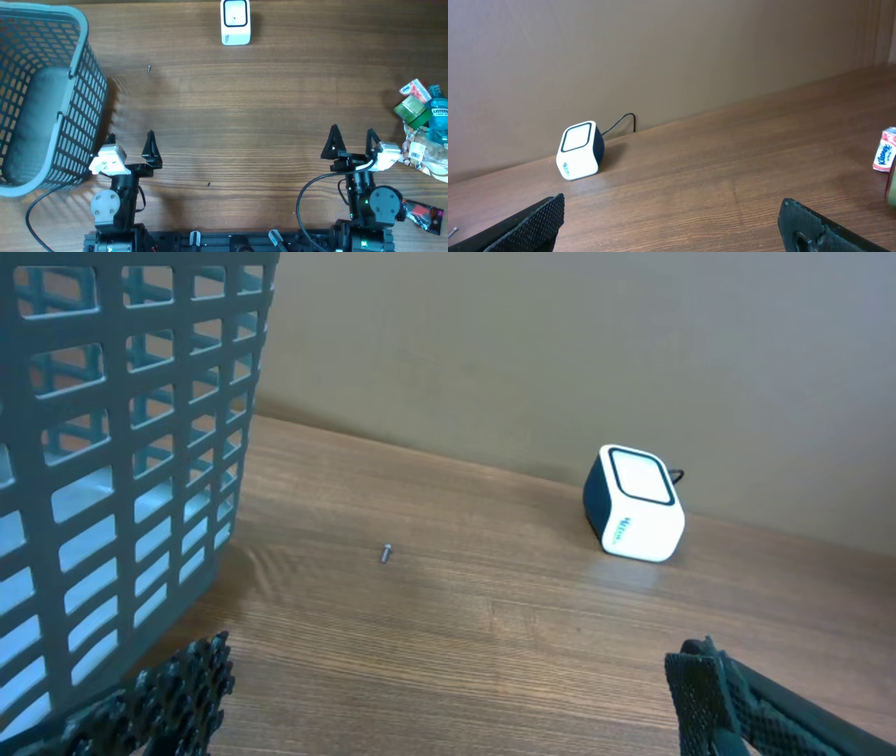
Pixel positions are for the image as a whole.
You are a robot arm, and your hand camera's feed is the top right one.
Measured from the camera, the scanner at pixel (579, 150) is 500 mm away.
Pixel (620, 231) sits 341 mm from the camera.
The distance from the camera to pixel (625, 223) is 352 mm.
